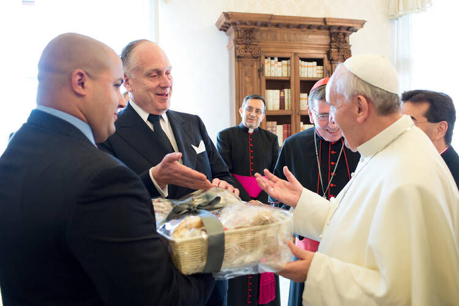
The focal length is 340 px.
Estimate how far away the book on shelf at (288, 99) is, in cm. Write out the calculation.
Opposite edges: (287, 88), (288, 109)
True size ≈ 36.5 cm
Size in the image = √((288 - 287)² + (109 - 88)²) = 21 px
Depth = focal length · true size / size in the image = 340 · 36.5 / 21 = 591.0 cm
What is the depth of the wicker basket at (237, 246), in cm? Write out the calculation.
Opposite edges: (171, 253), (292, 238)
True size ≈ 36.6 cm
Size in the image = √((292 - 171)² + (253 - 238)²) = 122 px
Depth = focal length · true size / size in the image = 340 · 36.6 / 122 = 102.0 cm
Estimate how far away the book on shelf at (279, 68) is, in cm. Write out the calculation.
Opposite edges: (279, 61), (279, 76)
True size ≈ 26.5 cm
Size in the image = 76 - 61 = 15 px
Depth = focal length · true size / size in the image = 340 · 26.5 / 15 = 600.7 cm
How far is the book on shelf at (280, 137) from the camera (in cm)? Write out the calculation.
Opposite edges: (279, 124), (279, 146)
True size ≈ 37.4 cm
Size in the image = 146 - 124 = 22 px
Depth = focal length · true size / size in the image = 340 · 37.4 / 22 = 578.0 cm
